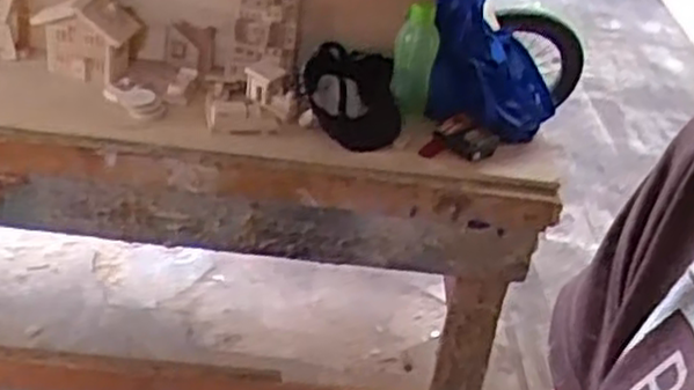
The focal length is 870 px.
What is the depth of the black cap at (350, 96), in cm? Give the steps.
Endpoints: (352, 50), (352, 151)
Physical span ≈ 17.3 cm
Apparent span = 151 - 50 = 101 px
Depth = focal length × physical span / apparent span = 870 × 17.3 / 101 = 149.0 cm
